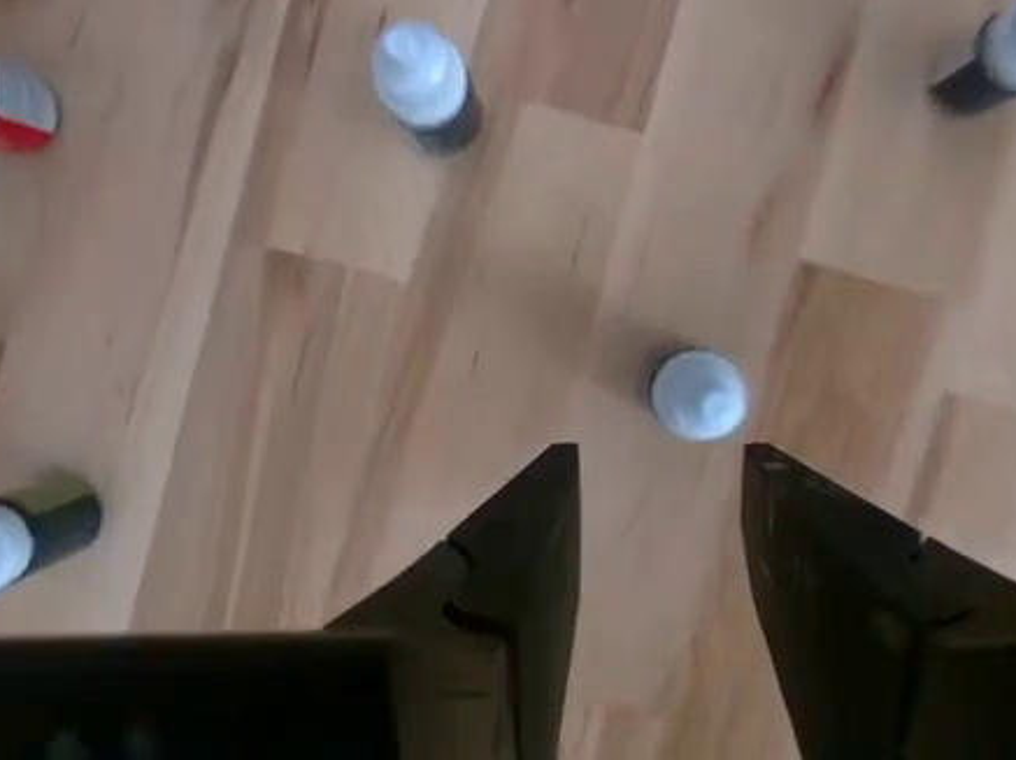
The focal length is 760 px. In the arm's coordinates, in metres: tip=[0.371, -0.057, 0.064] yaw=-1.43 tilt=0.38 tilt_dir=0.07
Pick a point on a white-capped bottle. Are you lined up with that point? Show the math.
White-capped bottle: pixel (698, 396)
Spot straight below the gripper: (629, 425)
Gap right in the image ≈ 0.009 m
Gap up in the image ≈ 0.009 m
Image right, in the arm's axes = (cos(yaw), sin(yaw)) = (cos(-1.43), sin(-1.43)) = (0.140, -0.990)
Image up, in the arm's axes = (-sin(yaw), cos(yaw)) = (0.990, 0.140)
Move = gap right × image right + gap up × image up = 0.009 × (0.140, -0.990) + 0.009 × (0.990, 0.140) = (0.010, -0.008) m
Target = tip + move = (0.371, -0.057) + (0.010, -0.008) = (0.381, -0.065) m
Length of the move = √(0.010² + (-0.008)²) = 0.013 m
Lined up (within 0.02 m)? 0.013 < 0.02, so yes
